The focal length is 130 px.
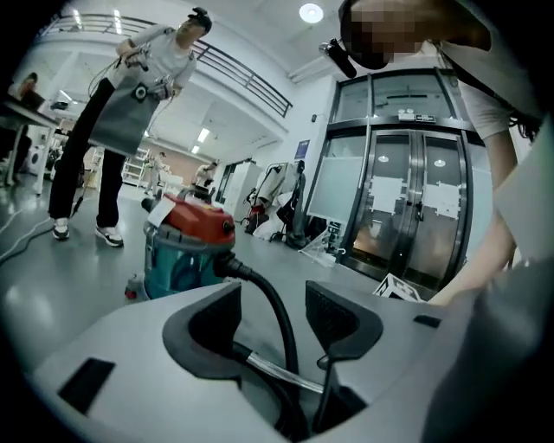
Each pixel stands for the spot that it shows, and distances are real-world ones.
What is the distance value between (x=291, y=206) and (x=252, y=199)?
1009 millimetres

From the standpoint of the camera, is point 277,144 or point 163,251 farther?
point 277,144

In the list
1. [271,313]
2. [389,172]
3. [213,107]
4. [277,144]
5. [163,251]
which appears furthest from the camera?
[277,144]

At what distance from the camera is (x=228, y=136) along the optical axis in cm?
392.5

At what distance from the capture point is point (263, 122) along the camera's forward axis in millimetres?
2700

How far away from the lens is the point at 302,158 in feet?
8.544

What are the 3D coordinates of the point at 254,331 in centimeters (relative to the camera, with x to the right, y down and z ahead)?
(-8.9, 45.7, 43.3)

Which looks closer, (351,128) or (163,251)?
(163,251)

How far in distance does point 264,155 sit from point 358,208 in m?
3.028

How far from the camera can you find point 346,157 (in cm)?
227.2

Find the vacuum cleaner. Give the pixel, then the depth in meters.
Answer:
(187,251), 0.304 meters

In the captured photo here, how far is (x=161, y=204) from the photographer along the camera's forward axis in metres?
0.317

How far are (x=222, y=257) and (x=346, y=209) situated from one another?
227.2cm

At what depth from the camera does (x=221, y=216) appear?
386 millimetres

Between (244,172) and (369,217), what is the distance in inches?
121.21

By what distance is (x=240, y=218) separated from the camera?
134.53 inches

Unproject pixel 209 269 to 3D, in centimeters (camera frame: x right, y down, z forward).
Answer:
(-21.1, 15.9, 37.3)

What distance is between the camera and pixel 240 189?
3.371m
